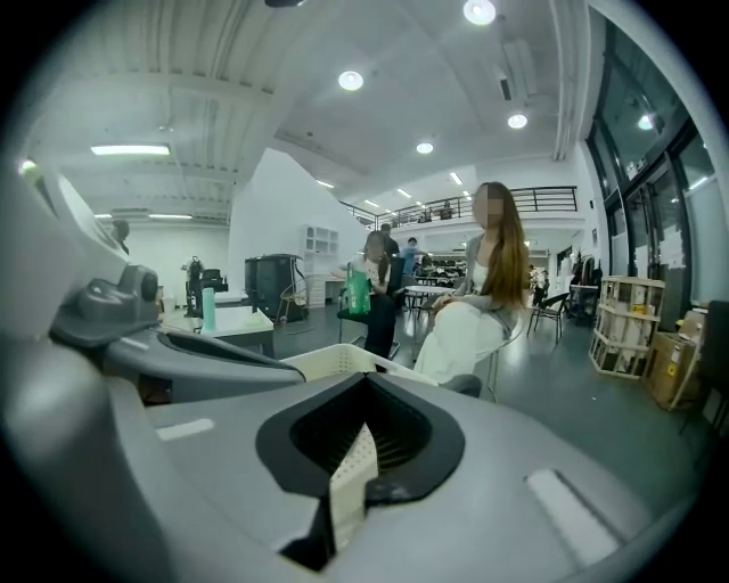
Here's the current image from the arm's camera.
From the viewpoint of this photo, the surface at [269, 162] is 2.90 metres away.
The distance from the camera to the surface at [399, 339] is 2.05 metres.
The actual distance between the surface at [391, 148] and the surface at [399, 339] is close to 5.93 metres.
